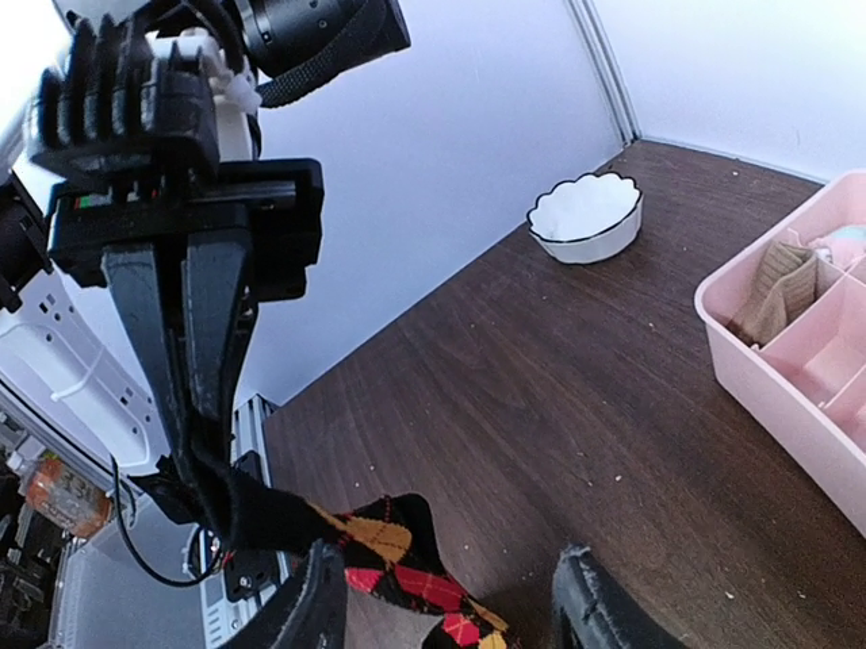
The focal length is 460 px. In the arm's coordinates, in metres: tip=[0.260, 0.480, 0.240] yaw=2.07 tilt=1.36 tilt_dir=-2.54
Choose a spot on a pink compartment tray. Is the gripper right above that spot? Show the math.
Pink compartment tray: pixel (816, 377)
Where the gripper would land: below the picture
Error right in the picture ~ 0.207 m
Error up in the picture ~ 0.145 m
Picture right, in the arm's axes = (cos(yaw), sin(yaw)) = (cos(2.07), sin(2.07)) = (-0.479, 0.878)
Picture up, in the arm's axes = (-sin(yaw), cos(yaw)) = (-0.878, -0.479)
Move = error right * picture right + error up * picture up = 0.207 * (-0.479, 0.878) + 0.145 * (-0.878, -0.479) = (-0.226, 0.112) m
New position = tip + move = (0.260, 0.480) + (-0.226, 0.112) = (0.034, 0.592) m
Distance to move = sqrt((-0.226)**2 + 0.112**2) = 0.252 m
Lined up (within 0.02 m)? 0.252 >= 0.02, so no
